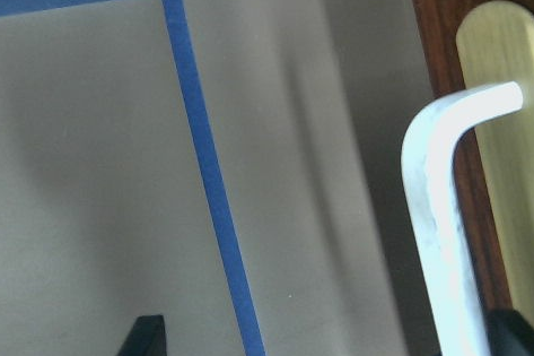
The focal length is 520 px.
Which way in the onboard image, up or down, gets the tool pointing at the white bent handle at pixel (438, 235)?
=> Up
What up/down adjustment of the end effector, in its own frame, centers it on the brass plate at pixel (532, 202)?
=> 39 mm up
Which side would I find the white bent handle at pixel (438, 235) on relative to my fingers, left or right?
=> Right
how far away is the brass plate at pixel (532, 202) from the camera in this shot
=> 152 mm
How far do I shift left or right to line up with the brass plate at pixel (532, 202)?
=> 61 mm to the right
